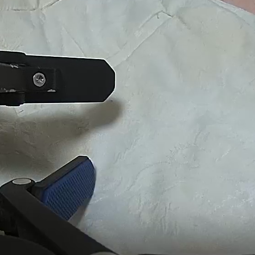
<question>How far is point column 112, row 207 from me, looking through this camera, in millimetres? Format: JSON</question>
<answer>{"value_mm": 143}</answer>
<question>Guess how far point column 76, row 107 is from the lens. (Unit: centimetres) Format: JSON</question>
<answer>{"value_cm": 18.7}</answer>
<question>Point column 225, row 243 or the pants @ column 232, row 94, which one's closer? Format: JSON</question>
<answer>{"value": "point column 225, row 243"}</answer>
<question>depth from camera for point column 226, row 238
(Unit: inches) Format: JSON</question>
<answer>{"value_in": 4.8}</answer>
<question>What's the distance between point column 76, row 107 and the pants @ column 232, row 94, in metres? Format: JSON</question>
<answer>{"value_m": 0.084}</answer>
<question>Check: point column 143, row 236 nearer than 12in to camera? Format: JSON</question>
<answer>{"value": true}</answer>
